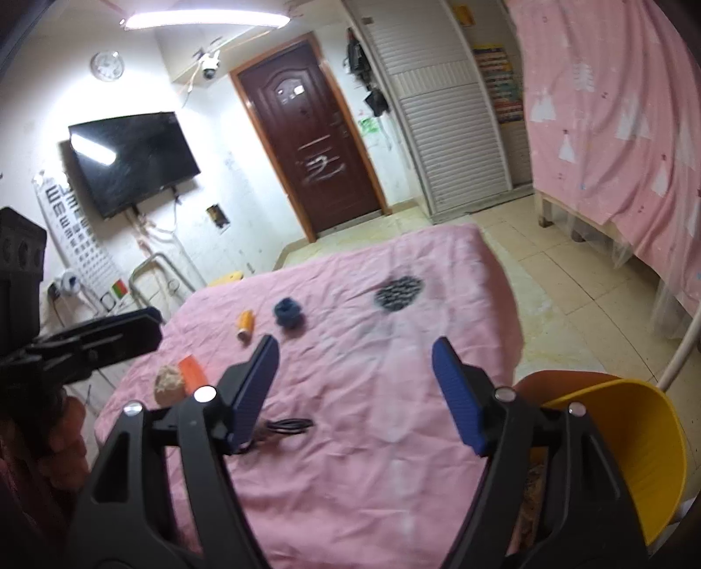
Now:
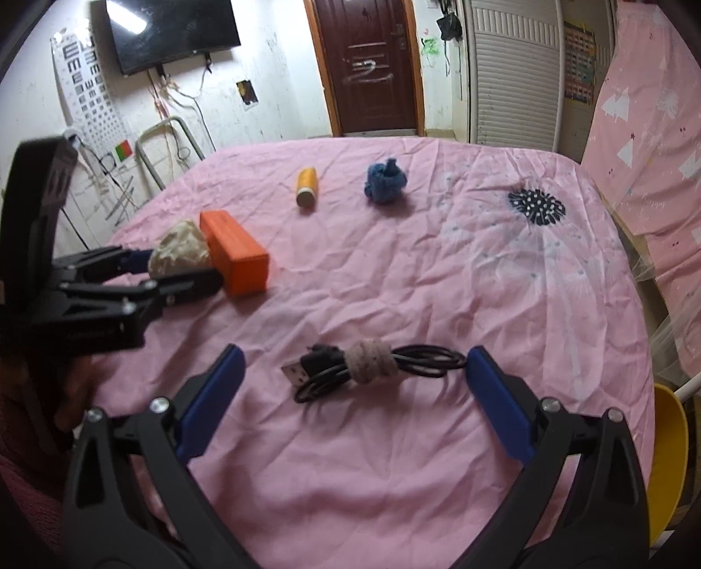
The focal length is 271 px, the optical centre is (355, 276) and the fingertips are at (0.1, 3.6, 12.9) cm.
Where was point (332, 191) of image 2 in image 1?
[262, 324]
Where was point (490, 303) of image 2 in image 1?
[335, 386]
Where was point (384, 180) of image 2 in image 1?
[282, 315]
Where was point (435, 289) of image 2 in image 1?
[304, 384]
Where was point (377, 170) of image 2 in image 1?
[277, 308]
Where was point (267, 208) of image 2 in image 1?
[225, 344]
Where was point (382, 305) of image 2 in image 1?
[276, 399]
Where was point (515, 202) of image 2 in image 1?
[381, 298]
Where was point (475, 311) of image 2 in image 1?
[324, 393]
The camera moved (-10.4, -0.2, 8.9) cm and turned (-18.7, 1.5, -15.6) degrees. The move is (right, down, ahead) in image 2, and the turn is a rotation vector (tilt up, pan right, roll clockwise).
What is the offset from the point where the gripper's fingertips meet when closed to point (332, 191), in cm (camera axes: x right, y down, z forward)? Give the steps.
In image 1: (262, 324)
Lens distortion: too large to triangulate
Depth ≈ 22.8 cm
Right of the camera ≈ -1.9 cm
Down from the camera ≈ -7.4 cm
From the fingertips = (right, down, depth) - fingertips = (-1.9, -7.4, 22.8) - (0.1, 3.6, 12.9) = (-2.0, -11.0, 9.9) cm
Between the fingers? no
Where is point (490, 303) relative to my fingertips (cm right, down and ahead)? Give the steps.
In image 1: (335, 386)
Lens distortion: too large to triangulate
Depth ≈ 12.5 cm
Right of the camera ≈ 6.9 cm
Down from the camera ≈ 1.4 cm
From the fingertips = (right, down, depth) - fingertips = (6.9, 1.4, 12.5) - (0.1, 3.6, 12.9) = (6.8, -2.2, -0.4) cm
Between the fingers? no
